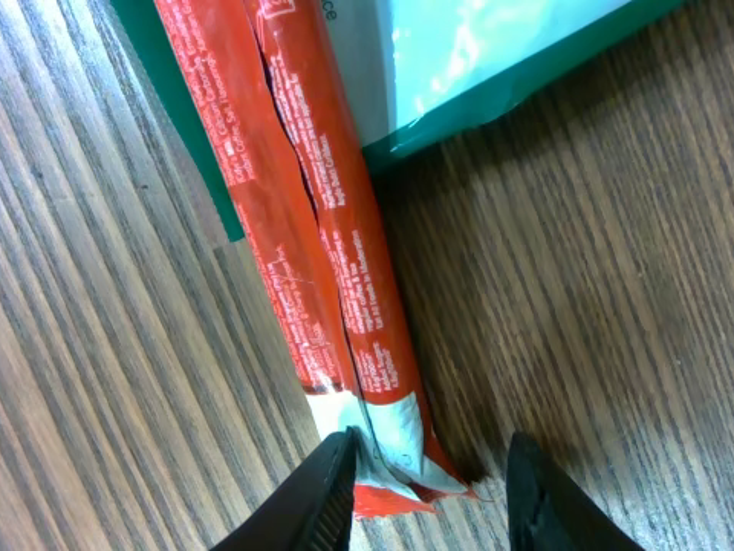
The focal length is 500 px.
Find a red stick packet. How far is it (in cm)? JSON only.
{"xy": [280, 132], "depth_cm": 7.6}
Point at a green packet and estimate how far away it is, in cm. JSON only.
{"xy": [444, 60], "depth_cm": 7.3}
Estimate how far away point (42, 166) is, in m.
0.110
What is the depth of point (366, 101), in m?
0.078
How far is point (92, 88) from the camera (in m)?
0.103
